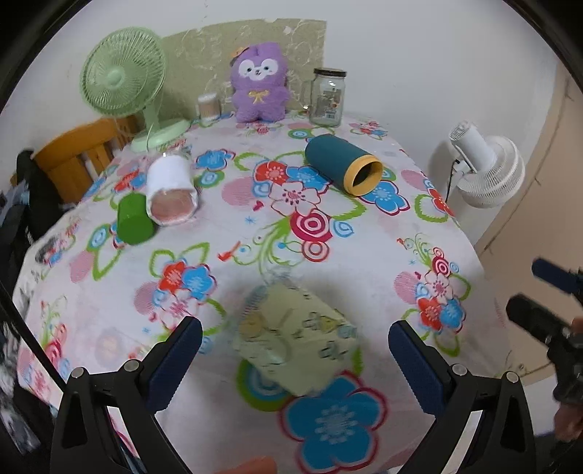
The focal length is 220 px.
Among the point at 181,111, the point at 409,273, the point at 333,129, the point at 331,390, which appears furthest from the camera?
the point at 181,111

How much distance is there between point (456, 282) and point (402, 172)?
227 millimetres

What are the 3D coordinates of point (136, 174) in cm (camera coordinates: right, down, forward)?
(-31.5, -15.9, 34.6)

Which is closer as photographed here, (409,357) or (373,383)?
(409,357)

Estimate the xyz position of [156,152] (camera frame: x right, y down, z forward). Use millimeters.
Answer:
(-311, -231, 399)

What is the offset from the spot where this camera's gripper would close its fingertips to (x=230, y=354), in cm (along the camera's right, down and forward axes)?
(-5.3, 4.9, 4.0)

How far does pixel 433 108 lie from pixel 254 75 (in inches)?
22.49

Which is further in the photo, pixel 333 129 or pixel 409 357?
pixel 333 129

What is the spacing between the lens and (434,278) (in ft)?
0.72

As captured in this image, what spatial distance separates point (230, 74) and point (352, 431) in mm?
678

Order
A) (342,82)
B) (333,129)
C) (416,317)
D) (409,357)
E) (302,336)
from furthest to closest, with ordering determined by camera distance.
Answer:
(333,129), (342,82), (416,317), (302,336), (409,357)

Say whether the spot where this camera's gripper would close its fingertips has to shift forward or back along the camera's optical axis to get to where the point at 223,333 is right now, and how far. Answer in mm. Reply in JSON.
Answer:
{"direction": "forward", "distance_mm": 51}

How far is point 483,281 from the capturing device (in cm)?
21.6

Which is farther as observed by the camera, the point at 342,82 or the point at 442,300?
the point at 342,82

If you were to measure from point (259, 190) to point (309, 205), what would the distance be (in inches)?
2.95

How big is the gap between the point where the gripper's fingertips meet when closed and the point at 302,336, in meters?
0.02

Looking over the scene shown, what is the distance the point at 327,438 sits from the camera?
12.9 centimetres

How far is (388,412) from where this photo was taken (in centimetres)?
13.9

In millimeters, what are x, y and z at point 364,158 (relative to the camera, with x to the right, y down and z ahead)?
(90, -122, 257)

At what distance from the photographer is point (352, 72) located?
452mm

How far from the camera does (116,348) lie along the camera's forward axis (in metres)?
0.16

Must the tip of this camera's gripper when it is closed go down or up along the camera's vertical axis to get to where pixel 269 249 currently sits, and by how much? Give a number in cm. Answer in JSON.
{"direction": "up", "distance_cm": 4.0}

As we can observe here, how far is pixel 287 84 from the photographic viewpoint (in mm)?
479

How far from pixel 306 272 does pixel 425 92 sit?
2.326 ft

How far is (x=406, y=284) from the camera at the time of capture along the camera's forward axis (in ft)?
0.70

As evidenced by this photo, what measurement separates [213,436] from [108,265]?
241 millimetres

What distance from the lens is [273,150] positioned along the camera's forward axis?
0.37 m
